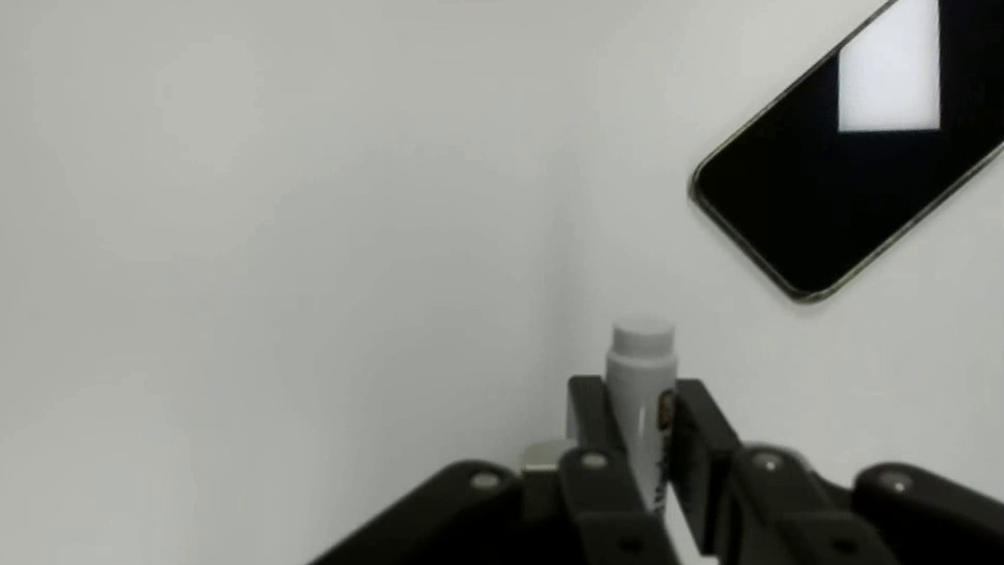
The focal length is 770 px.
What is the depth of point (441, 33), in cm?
36.3
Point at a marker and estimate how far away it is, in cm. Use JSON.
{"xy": [640, 359], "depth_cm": 15.8}
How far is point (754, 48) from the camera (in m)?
0.330
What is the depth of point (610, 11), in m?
0.347
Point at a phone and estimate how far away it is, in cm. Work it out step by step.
Pixel: (897, 117)
Edge pixels: (833, 50), (953, 190)
Apparent span = sqrt((953 - 833)**2 + (190 - 50)**2) = 184 px
True span ~ 7.5 cm
Depth = focal length * true span / apparent span = 770 * 7.5 / 184 = 31.4 cm
